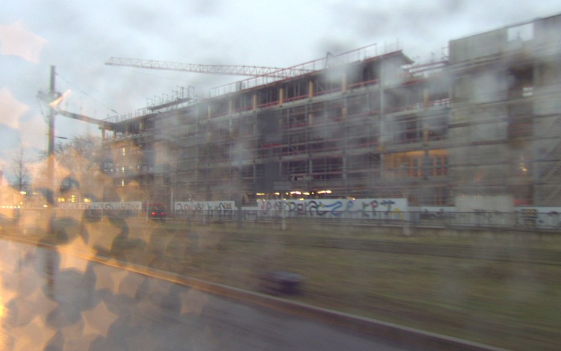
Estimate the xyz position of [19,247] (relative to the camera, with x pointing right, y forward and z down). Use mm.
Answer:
(-11331, 18788, 3056)

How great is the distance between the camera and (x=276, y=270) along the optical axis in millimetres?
10517

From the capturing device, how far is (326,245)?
886 inches

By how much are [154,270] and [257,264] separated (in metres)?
2.96

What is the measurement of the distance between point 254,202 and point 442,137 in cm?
2827

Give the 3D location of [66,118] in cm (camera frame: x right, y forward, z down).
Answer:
(-1297, 2656, -331)

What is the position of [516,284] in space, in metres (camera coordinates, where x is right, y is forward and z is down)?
(4.80, 8.47, 2.15)

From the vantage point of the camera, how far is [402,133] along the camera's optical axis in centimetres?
5470

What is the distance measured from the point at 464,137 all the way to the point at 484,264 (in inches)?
1317

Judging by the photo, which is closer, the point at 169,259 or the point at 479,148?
the point at 169,259

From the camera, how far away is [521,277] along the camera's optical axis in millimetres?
10034

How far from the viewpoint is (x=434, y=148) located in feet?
152

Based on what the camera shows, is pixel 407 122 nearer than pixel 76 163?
No

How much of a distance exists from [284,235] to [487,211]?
1806cm

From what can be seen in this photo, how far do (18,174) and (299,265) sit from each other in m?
24.5

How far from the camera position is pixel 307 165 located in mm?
58459

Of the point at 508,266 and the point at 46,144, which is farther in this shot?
the point at 46,144

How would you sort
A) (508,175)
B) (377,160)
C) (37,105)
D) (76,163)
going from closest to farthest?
(76,163)
(37,105)
(508,175)
(377,160)

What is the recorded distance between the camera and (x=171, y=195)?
72.8 meters

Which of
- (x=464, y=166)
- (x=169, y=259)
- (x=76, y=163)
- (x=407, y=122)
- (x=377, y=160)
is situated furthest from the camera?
(x=377, y=160)

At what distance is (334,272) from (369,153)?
4247 cm

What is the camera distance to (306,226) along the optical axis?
1622 inches

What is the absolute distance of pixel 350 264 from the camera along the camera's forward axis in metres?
13.3
